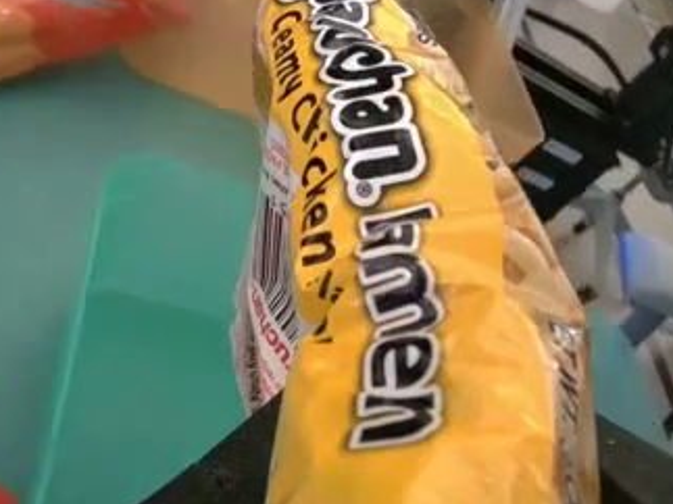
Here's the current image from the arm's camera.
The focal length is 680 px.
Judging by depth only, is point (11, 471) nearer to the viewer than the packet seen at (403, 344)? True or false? false
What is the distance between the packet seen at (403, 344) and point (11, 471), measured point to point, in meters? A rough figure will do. 0.19 meters or so.
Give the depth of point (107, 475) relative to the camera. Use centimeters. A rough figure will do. Estimated at 22 centimeters.
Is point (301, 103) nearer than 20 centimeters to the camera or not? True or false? true
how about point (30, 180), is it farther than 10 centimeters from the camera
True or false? true
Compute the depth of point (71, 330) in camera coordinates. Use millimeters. Estimated at 248 millimeters.
